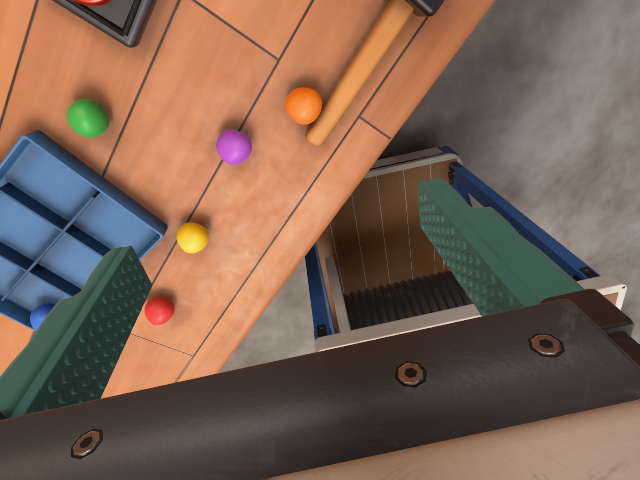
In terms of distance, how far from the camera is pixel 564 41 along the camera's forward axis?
1.22m

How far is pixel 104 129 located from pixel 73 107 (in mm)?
31

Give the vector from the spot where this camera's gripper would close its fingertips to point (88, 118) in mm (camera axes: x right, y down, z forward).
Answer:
(-200, -111, 208)

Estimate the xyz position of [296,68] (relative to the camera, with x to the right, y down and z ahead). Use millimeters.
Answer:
(-24, -172, 387)

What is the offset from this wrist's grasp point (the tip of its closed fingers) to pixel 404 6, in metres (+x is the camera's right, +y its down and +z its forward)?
(0.092, -0.210, 0.198)

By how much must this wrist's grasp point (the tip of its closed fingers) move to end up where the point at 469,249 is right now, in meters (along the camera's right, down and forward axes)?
(0.057, 0.004, -0.045)

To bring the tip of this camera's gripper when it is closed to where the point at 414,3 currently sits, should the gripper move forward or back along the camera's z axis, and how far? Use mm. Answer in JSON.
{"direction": "forward", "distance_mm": 186}

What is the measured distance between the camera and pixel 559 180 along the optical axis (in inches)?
57.76

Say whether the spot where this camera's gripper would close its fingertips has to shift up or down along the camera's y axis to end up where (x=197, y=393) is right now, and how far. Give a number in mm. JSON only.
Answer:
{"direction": "down", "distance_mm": 27}

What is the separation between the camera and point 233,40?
0.37m

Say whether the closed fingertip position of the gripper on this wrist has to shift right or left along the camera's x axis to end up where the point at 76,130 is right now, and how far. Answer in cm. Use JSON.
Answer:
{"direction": "left", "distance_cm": 21.6}

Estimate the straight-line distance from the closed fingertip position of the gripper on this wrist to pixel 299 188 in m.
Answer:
0.30

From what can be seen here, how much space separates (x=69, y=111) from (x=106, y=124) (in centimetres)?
3.1

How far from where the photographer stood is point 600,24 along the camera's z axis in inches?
47.40

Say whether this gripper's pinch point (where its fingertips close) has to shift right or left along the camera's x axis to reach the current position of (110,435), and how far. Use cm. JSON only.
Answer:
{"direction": "left", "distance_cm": 1.6}

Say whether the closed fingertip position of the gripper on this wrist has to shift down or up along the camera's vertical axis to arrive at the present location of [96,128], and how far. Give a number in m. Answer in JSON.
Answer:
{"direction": "up", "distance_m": 0.104}

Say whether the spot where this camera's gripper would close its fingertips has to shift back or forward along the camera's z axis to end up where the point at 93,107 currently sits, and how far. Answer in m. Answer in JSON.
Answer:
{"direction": "forward", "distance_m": 0.211}

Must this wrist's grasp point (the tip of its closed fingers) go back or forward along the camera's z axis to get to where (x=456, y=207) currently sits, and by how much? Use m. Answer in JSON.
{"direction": "back", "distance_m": 0.029}

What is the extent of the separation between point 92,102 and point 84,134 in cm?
3.1

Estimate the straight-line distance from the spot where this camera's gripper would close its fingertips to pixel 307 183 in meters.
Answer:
0.30
